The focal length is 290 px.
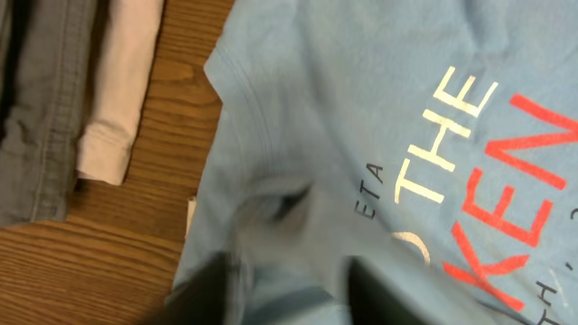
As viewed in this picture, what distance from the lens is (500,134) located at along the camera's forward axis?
0.605 ft

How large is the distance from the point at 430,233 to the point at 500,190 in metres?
0.053

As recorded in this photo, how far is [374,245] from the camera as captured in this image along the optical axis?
0.190 m

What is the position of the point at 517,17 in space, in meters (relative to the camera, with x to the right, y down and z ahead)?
(0.140, -0.090, 0.179)

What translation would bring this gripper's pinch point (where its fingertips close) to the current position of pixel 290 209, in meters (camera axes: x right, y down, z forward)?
(0.001, -0.003, 0.097)

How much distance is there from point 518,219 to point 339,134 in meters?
0.129

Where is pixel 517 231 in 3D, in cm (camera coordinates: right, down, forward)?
(14.6, 4.4, 18.8)

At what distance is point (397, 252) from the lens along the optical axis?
0.191 m

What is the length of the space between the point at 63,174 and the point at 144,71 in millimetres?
82

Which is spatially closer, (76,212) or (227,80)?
(227,80)

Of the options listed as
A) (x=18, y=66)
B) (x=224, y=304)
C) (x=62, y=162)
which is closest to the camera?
(x=224, y=304)

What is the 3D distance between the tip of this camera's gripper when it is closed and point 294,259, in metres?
0.098

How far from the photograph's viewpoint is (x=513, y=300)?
0.190 meters

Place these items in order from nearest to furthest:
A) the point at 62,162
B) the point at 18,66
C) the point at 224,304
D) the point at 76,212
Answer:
1. the point at 224,304
2. the point at 18,66
3. the point at 62,162
4. the point at 76,212

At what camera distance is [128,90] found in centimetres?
19.5

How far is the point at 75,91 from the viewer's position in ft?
0.559

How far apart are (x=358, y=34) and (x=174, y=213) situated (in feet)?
0.563

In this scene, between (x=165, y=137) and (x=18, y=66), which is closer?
(x=18, y=66)

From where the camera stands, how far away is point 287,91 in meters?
0.191

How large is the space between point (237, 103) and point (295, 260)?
0.108 meters

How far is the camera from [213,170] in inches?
7.84

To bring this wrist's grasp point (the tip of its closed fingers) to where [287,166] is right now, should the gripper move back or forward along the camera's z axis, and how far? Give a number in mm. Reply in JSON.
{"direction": "forward", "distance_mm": 98}

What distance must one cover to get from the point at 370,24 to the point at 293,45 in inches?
2.00

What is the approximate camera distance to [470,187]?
18.7 centimetres

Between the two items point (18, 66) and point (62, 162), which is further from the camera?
point (62, 162)

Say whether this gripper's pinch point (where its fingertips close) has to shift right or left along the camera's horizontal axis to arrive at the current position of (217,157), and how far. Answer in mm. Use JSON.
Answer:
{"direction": "left", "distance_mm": 49}

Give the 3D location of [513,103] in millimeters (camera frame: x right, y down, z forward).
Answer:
(140, -38, 183)
